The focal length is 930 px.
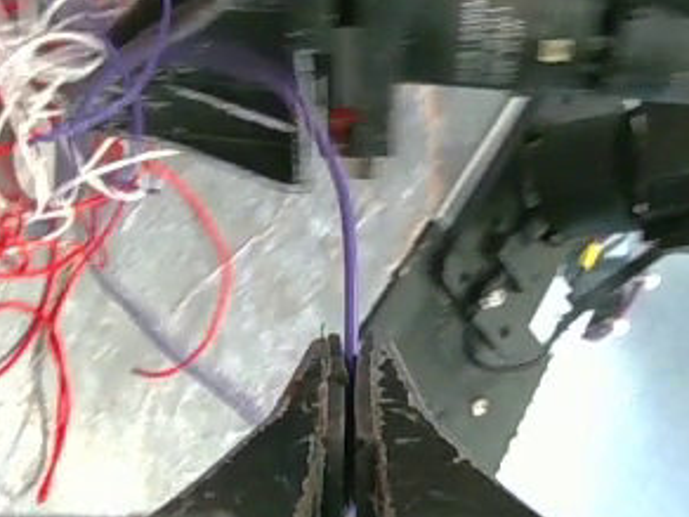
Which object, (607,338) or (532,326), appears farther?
(607,338)

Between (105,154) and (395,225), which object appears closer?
(105,154)

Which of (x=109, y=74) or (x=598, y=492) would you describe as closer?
(x=109, y=74)

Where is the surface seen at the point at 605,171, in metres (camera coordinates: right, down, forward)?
(0.127, -0.043, 0.446)

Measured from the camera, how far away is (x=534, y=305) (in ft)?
1.596

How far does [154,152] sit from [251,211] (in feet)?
0.170

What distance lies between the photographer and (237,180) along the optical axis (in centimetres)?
37.7

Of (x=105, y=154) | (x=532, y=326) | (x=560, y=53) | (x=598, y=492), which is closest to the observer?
(x=560, y=53)

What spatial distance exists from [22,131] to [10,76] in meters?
0.019

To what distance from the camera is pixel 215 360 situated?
36.3 centimetres

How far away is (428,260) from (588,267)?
123mm

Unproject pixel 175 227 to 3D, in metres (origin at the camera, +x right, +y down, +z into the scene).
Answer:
(-0.065, -0.012, 0.356)

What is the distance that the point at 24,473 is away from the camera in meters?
0.310

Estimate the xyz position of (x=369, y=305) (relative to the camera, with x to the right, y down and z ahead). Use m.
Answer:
(0.011, 0.021, 0.420)

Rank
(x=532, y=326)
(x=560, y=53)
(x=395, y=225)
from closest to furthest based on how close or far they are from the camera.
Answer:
(x=560, y=53) < (x=395, y=225) < (x=532, y=326)

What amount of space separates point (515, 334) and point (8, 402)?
25.9cm

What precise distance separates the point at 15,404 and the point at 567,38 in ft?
0.689

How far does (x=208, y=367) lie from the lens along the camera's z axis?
36.1 centimetres

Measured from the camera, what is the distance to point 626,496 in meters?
0.544

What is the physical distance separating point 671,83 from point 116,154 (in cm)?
19.5

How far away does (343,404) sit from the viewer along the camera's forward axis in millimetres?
113

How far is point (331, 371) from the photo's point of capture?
12.6cm

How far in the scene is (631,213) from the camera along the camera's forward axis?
1.454 feet
